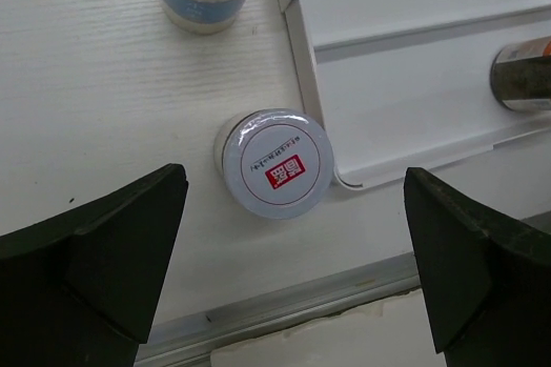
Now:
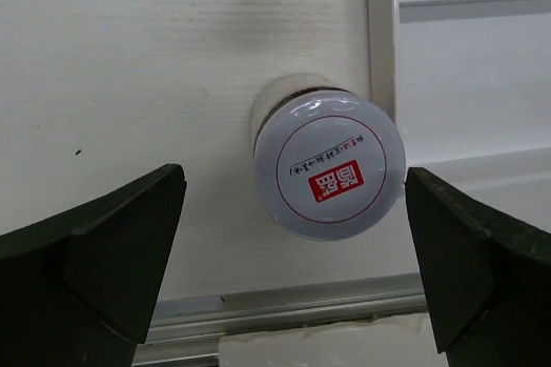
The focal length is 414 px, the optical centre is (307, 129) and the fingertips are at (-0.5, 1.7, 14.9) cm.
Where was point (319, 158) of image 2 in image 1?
[270, 156]
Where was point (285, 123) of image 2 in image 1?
[242, 134]
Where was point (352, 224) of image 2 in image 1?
[303, 203]
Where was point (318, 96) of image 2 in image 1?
[262, 112]
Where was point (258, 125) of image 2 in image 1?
[221, 152]
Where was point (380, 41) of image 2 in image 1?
[305, 78]
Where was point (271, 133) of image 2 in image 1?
[233, 144]
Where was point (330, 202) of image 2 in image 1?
[283, 188]
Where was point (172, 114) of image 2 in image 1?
[150, 157]
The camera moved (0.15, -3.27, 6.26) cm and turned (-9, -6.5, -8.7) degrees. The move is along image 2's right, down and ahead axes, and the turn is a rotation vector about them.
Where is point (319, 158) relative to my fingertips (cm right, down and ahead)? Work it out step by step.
Same point in image 1: (270, 156)
Lens distortion: small
Corrected for the turn = (270, 156) rotated by (9, 6.5, 8.7) degrees = (318, 89)
Disparity in y = 89 - 158 = -69 px
Pixels from centre = 89 - 129 = -40 px
Depth = (focal length * move down - pixels from centre * move ahead) / disparity = (414 * (-3.27) - (-40) * 6.26) / (-69) = (-1353.78 - (-250.4)) / (-69) = -1103.38 / (-69) = 16.0 cm
Right of the camera = (x - centre x) * depth / focal length = (319 - 307) * 16.0 / 414 = 0.5 cm
Down from the camera = (y - centre y) * depth / focal length = (158 - 129) * 16.0 / 414 = 1.1 cm
From the fingertips = (right, down, depth) - fingertips = (0.5, 1.1, 16.0) - (-0.5, 1.7, 14.9) = (1.0, -0.6, 1.1) cm
Between the fingers? maybe
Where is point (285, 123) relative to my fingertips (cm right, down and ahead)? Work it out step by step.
Same point in image 1: (242, 134)
Lens distortion: small
Corrected for the turn = (242, 134) rotated by (9, 6.5, 8.7) degrees = (294, 63)
Disparity in y = 63 - 123 = -60 px
Pixels from centre = 63 - 129 = -66 px
Depth = (focal length * move down - pixels from centre * move ahead) / disparity = (414 * (-3.27) - (-66) * 6.26) / (-60) = (-1353.78 - (-413.16)) / (-60) = -940.62 / (-60) = 15.7 cm
Right of the camera = (x - centre x) * depth / focal length = (285 - 307) * 15.7 / 414 = -0.8 cm
Down from the camera = (y - centre y) * depth / focal length = (123 - 129) * 15.7 / 414 = -0.2 cm
From the fingertips = (right, down, depth) - fingertips = (-0.8, -0.2, 15.7) - (-0.5, 1.7, 14.9) = (-0.3, -1.9, 0.8) cm
Between the fingers? no
